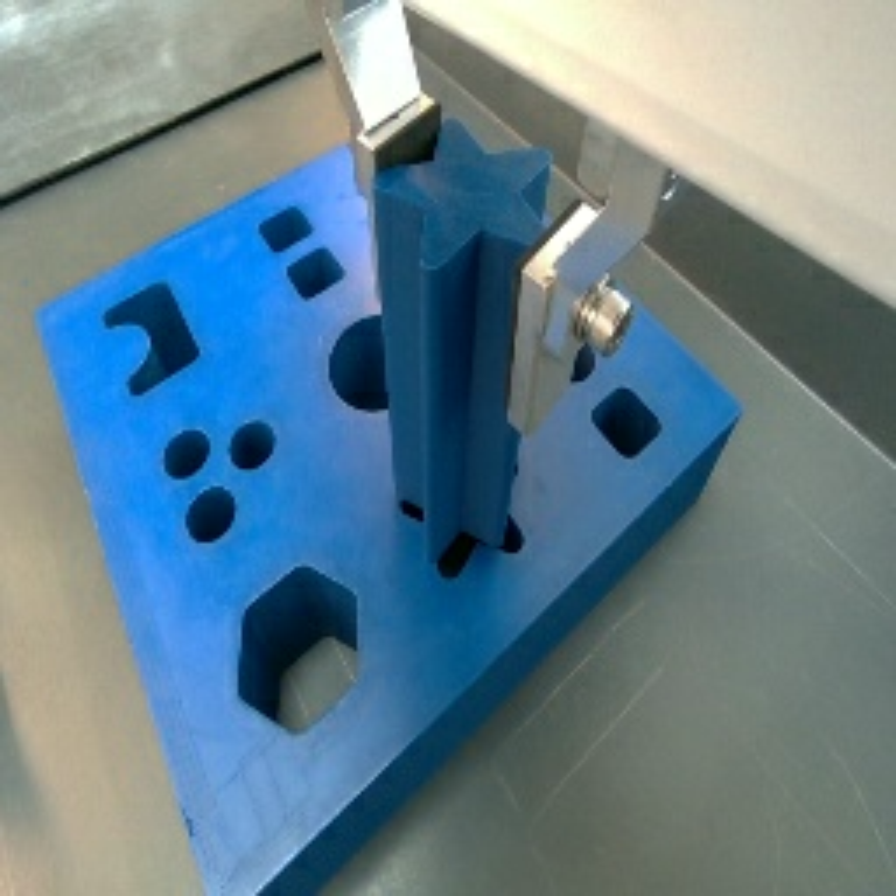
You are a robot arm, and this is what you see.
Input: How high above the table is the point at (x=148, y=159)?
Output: about 0 millimeters
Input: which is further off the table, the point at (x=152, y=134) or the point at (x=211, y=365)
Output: the point at (x=211, y=365)
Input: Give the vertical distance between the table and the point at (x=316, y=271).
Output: about 40 millimeters
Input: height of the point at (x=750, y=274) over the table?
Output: about 21 millimeters
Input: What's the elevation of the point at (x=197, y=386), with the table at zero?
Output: about 49 millimeters
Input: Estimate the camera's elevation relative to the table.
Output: about 222 millimeters
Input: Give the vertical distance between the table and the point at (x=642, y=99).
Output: about 181 millimeters
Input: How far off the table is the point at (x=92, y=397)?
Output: about 48 millimeters
